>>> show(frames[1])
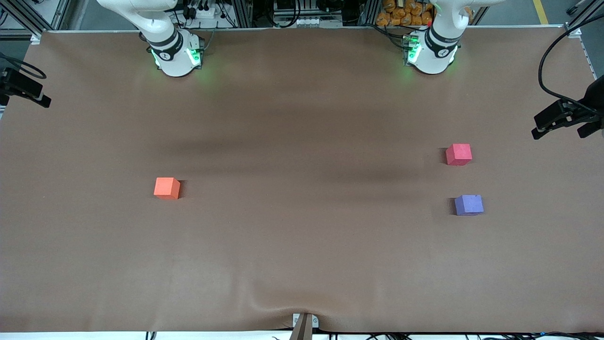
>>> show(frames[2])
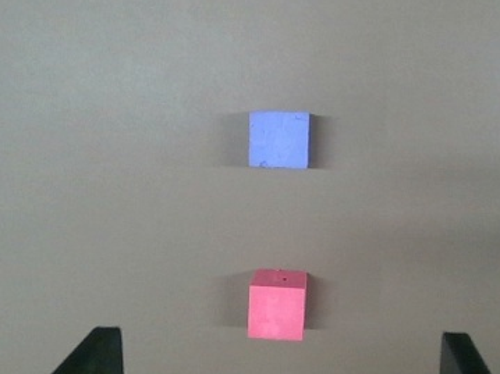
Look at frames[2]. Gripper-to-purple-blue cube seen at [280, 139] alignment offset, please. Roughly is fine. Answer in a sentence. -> Aligning the claw with the purple-blue cube seen at [280, 139] in the gripper frame takes 1 inch left and 2 inches up.
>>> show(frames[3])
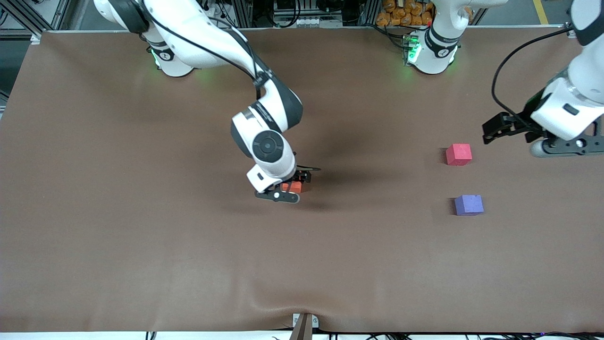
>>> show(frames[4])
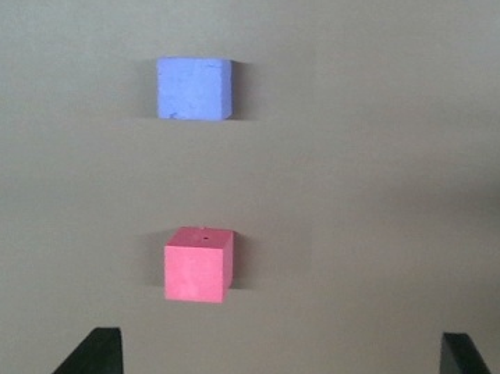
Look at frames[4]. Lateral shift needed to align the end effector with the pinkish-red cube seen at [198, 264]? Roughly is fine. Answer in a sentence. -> The left/right displacement of the pinkish-red cube seen at [198, 264] relative to the tool tip is 4 inches left.
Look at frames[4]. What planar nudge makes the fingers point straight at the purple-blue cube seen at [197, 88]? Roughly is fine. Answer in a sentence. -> The in-plane displacement between the gripper axis and the purple-blue cube seen at [197, 88] amounts to 4 inches left and 4 inches up.
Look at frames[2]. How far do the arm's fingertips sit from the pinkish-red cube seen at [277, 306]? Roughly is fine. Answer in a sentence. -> The gap between the jaw tips and the pinkish-red cube seen at [277, 306] is about 17 inches.
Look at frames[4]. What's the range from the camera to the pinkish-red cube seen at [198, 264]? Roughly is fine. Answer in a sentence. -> The pinkish-red cube seen at [198, 264] is at a depth of 22 inches.
